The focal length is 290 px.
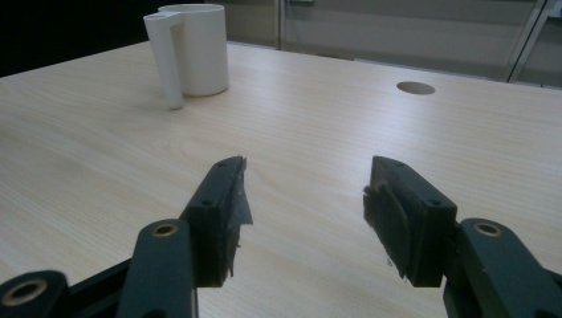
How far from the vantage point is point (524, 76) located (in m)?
1.279

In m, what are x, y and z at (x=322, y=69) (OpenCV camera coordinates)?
(0.066, -0.140, 0.451)

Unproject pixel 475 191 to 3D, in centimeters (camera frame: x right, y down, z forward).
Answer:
(14.6, 2.5, 21.5)

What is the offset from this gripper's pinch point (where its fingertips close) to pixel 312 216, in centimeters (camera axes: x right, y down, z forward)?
(1.2, 3.2, 8.2)

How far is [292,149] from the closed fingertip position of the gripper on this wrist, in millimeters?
151

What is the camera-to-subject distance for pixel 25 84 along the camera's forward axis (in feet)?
1.314

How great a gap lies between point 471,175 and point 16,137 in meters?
0.419

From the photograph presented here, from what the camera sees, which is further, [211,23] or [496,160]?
[211,23]

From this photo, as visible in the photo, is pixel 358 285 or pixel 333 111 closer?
pixel 358 285

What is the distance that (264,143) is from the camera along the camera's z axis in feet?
0.886

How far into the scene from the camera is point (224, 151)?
0.260 metres

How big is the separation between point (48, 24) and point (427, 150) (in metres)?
0.790

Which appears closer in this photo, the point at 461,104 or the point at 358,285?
the point at 358,285

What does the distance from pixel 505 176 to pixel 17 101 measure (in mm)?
526

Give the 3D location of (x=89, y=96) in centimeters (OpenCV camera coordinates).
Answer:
(-24.4, -8.0, 36.6)

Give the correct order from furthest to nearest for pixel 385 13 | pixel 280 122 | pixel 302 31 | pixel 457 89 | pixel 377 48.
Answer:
pixel 302 31
pixel 377 48
pixel 385 13
pixel 457 89
pixel 280 122

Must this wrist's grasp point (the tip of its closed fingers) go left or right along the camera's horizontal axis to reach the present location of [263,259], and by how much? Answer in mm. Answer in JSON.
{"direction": "left", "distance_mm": 19}

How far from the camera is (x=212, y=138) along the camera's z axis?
11.00 inches

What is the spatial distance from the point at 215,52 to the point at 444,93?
29.5 centimetres

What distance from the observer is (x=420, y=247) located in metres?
0.072

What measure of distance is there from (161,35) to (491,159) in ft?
1.069

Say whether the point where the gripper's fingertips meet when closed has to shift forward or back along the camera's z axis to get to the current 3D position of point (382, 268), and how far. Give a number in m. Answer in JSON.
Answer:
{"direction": "forward", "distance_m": 0.049}

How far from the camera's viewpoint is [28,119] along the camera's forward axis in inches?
12.28

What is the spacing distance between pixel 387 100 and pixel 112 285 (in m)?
0.352

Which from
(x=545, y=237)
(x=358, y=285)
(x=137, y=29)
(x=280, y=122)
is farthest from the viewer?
(x=137, y=29)

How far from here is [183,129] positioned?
29.4 cm

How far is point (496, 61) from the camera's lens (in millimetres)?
1302
